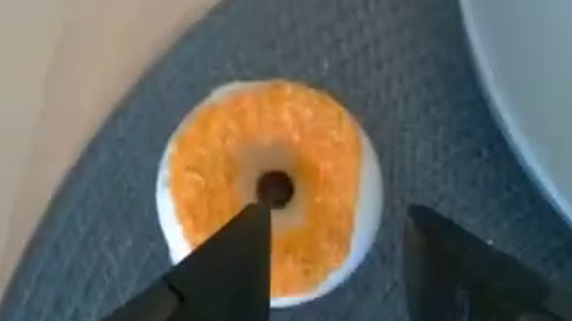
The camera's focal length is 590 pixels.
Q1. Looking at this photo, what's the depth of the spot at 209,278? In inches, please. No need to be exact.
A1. 3 inches

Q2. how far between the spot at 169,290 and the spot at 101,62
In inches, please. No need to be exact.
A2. 4 inches

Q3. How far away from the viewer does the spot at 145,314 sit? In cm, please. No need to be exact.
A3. 6 centimetres

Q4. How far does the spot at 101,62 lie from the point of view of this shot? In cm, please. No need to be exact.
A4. 15 centimetres

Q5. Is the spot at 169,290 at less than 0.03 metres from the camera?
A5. No

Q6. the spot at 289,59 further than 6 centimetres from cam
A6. Yes

